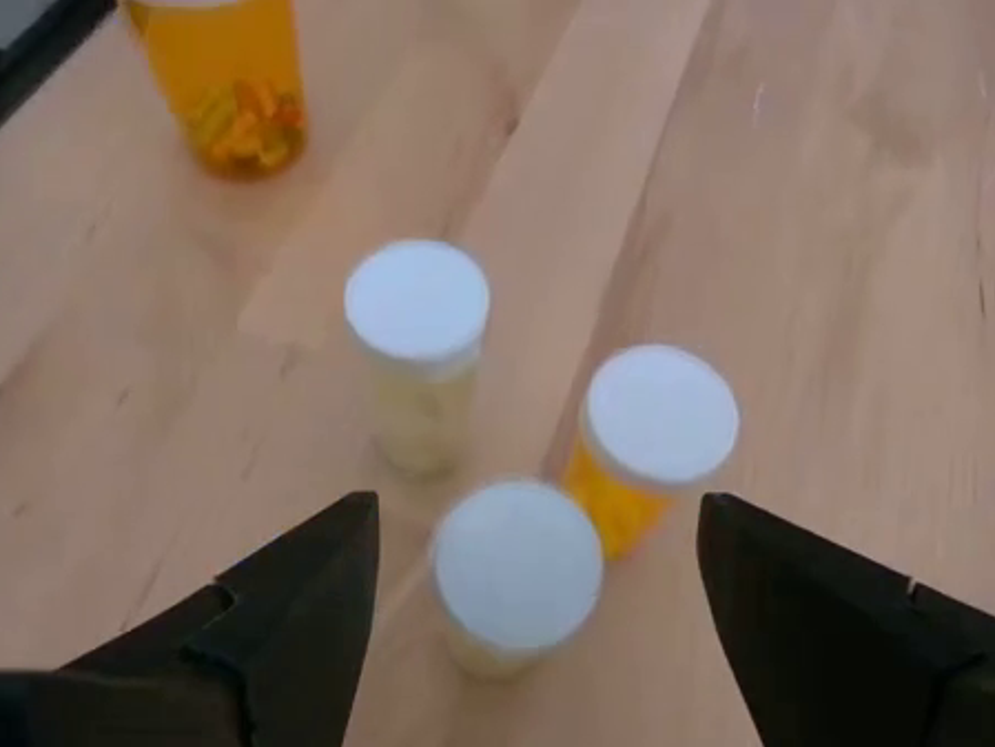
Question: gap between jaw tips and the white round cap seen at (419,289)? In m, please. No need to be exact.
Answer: 0.05 m

